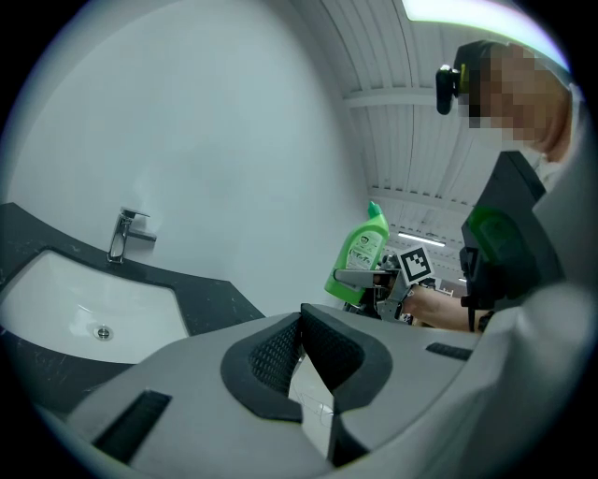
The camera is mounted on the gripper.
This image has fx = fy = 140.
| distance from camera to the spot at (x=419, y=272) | 8 inches. |
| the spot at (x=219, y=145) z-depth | 18 inches. |
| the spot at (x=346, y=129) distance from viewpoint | 49 inches. |
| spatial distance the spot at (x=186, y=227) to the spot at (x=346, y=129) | 64 inches. |
